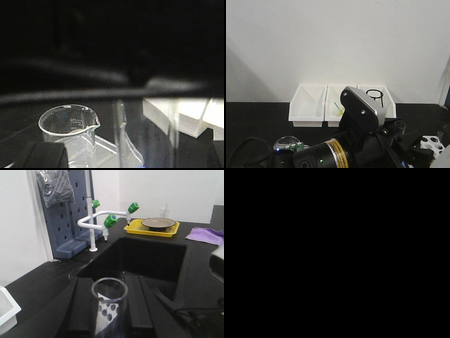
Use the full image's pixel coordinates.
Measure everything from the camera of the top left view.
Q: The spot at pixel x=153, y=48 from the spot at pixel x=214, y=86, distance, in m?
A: 0.015 meters
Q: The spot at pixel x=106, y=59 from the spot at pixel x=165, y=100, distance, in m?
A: 0.016 meters
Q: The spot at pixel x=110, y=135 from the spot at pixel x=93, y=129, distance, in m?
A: 0.163 meters
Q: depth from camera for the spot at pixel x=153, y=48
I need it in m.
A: 0.060 meters
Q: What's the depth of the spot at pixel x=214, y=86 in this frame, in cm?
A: 6.5 centimeters
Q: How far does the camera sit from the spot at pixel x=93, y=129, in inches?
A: 18.3 inches
